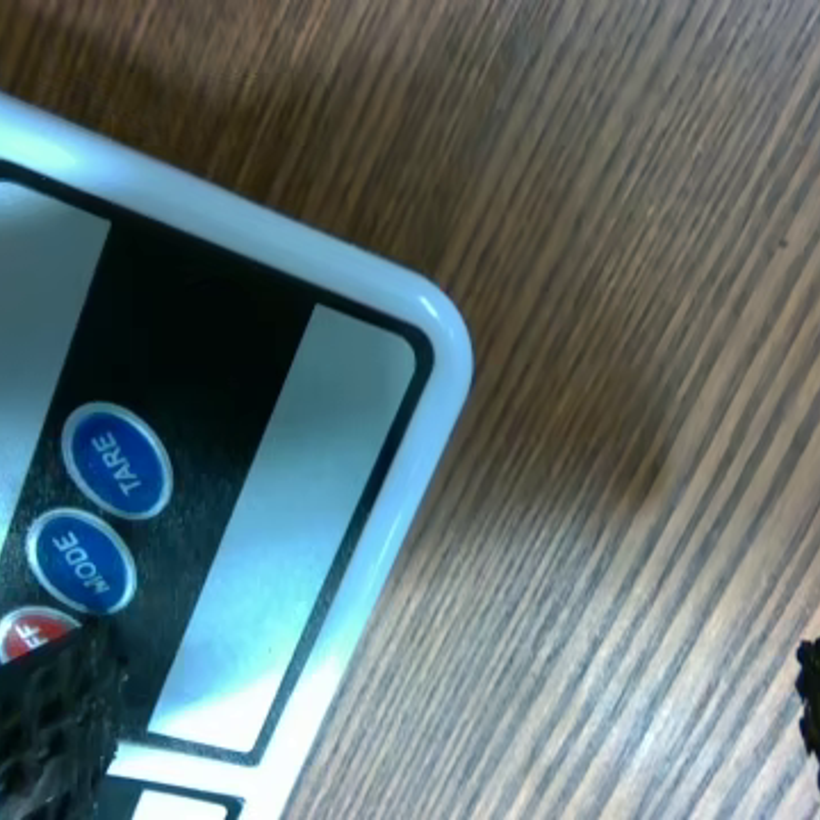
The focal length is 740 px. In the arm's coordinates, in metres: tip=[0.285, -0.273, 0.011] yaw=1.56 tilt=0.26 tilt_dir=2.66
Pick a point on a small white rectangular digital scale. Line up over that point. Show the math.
Small white rectangular digital scale: pixel (108, 390)
Spot straight below the gripper: (452, 587)
Gap right in the image ≈ -0.042 m
Gap up in the image ≈ 0.037 m
Image right, in the arm's axes = (cos(yaw), sin(yaw)) = (cos(1.56), sin(1.56)) = (0.011, 1.000)
Image up, in the arm's axes = (-sin(yaw), cos(yaw)) = (-1.000, 0.011)
Move = gap right * image right + gap up * image up = -0.042 * (0.011, 1.000) + 0.037 * (-1.000, 0.011) = (-0.037, -0.042) m
Target = tip + move = (0.285, -0.273) + (-0.037, -0.042) = (0.248, -0.315) m
Distance to move = sqrt((-0.037)^2 + (-0.042)^2) = 0.056 m
Lined up already (within 0.02 m)? 0.056 >= 0.02, so no
